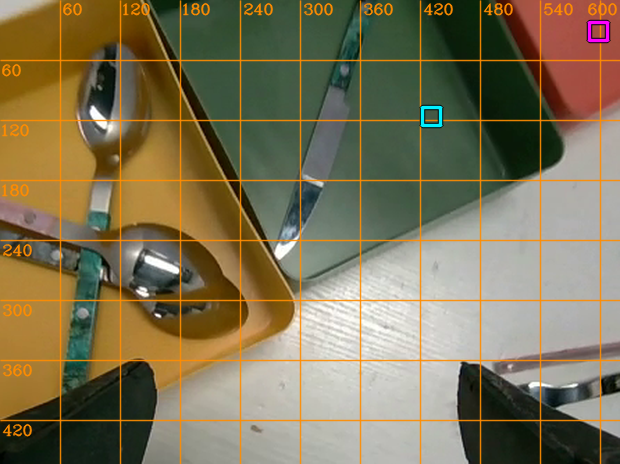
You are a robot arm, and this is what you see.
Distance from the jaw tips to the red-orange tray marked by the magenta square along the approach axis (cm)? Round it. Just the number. 33
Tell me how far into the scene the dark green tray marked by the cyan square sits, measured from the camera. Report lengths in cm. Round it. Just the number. 36
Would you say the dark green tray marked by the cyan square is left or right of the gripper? right
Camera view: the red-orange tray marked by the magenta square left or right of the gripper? right
